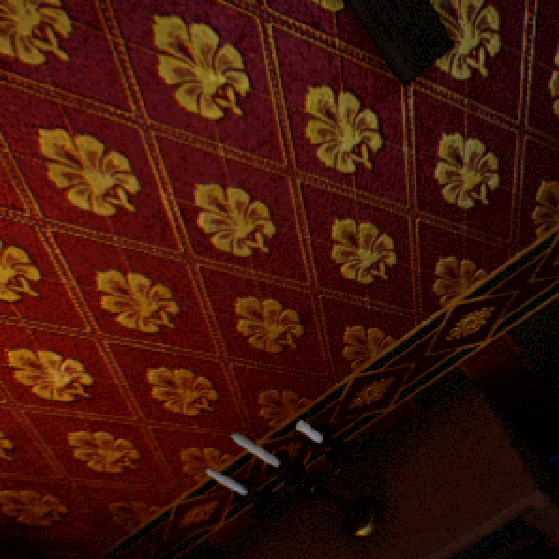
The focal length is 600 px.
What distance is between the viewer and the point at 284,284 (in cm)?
175

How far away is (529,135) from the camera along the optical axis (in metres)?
1.61

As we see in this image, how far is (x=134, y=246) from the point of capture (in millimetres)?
1616

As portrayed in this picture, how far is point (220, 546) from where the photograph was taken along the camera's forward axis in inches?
94.0

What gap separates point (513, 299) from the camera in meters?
1.91

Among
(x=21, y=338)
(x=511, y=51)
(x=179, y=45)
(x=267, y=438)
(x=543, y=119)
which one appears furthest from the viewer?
(x=267, y=438)

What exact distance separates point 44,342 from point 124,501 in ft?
2.46

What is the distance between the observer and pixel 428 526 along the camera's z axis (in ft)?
5.97

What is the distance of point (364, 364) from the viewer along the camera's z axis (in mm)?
1966

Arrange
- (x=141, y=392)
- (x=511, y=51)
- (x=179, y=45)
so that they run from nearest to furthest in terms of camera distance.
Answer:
1. (x=179, y=45)
2. (x=511, y=51)
3. (x=141, y=392)

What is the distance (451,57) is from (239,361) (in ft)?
3.40

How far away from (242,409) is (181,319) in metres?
0.42

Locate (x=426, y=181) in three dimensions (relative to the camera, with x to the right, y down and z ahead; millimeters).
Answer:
(407, -261, 1637)

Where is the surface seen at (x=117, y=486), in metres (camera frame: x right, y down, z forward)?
(-0.56, 0.73, 2.10)

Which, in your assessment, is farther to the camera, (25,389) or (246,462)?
(246,462)

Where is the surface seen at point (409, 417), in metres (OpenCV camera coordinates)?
(0.49, 0.52, 2.14)

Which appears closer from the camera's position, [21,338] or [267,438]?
[21,338]

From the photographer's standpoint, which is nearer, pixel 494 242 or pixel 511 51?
pixel 511 51

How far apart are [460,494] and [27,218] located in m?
1.47

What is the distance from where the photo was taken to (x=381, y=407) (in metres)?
2.09

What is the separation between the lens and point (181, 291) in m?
1.71

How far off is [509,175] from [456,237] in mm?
223

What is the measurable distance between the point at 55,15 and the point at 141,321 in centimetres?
77
